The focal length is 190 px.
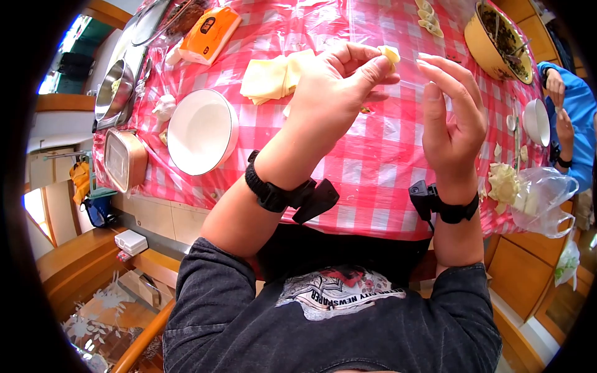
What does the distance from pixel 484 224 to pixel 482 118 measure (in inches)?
12.45

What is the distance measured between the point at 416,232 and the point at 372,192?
123 mm

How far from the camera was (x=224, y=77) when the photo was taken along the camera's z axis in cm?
27.0

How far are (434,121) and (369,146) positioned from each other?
0.146 metres

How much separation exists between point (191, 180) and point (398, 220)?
0.388 m

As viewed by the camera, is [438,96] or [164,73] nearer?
[438,96]

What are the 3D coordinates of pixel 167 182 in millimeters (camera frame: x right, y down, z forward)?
(-313, -6, 308)

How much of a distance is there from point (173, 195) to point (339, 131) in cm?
35.5

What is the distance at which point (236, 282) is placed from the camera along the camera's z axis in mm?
225

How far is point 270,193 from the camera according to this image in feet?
0.659

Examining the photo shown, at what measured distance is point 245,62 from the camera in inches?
10.56

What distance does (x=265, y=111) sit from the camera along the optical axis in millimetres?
288

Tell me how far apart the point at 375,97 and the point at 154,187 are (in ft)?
1.494

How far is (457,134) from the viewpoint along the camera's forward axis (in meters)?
0.143

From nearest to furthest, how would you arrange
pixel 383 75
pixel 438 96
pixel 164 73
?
pixel 438 96 < pixel 383 75 < pixel 164 73

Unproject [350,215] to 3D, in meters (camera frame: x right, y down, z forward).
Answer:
(0.055, 0.051, 0.312)

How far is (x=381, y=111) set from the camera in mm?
278

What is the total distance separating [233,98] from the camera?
0.275m

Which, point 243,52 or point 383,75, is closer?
point 383,75

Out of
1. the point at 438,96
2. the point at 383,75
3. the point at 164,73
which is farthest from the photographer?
the point at 164,73

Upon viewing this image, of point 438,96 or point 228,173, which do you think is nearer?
point 438,96

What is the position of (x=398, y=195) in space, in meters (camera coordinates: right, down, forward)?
(0.136, 0.017, 0.302)

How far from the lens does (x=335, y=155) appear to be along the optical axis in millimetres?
294
